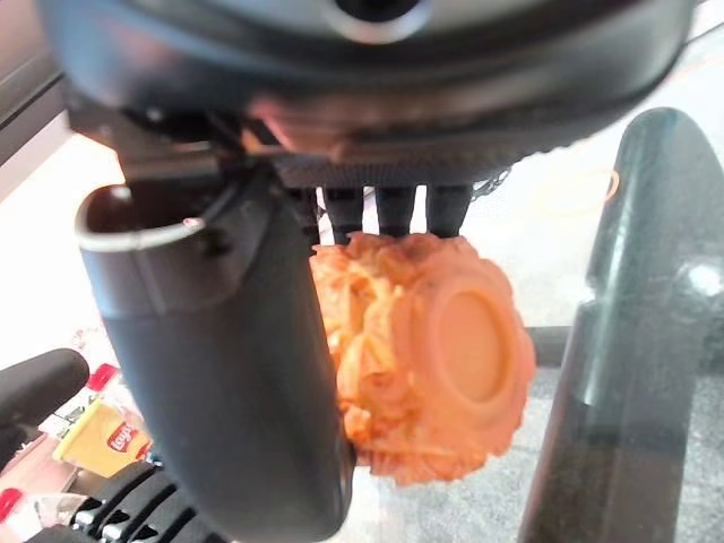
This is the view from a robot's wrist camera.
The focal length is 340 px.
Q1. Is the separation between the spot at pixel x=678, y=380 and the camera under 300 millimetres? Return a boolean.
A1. True

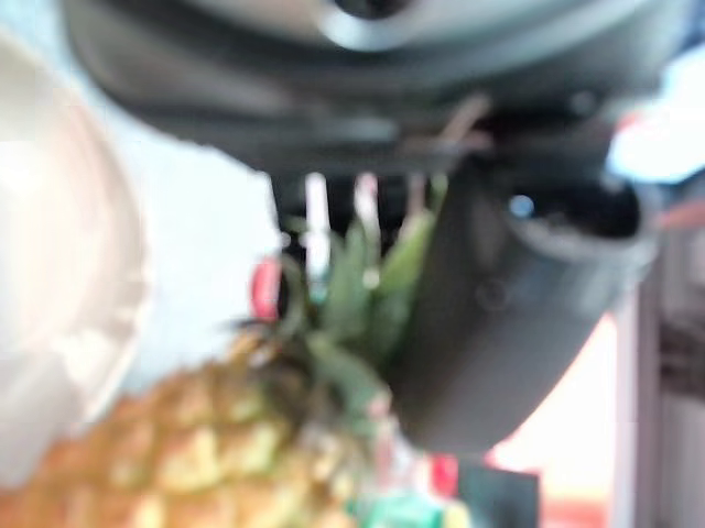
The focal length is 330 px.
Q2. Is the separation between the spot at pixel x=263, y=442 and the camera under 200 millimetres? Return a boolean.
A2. True

